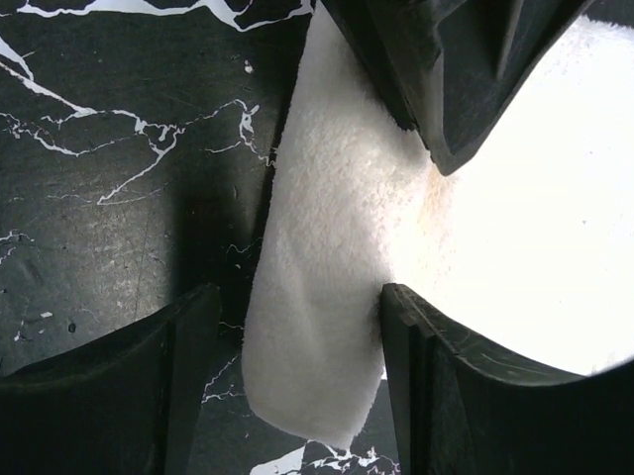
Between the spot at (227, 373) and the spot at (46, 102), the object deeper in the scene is the spot at (227, 373).
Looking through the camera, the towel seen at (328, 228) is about fifteen centimetres away.
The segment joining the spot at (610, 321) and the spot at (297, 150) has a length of seventeen centimetres.
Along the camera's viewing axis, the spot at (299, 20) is sixteen centimetres out.
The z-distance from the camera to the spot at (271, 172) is seventeen centimetres.
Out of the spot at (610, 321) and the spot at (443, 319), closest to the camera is the spot at (443, 319).
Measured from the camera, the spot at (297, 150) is fifteen centimetres away.
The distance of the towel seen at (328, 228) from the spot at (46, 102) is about eleven centimetres.
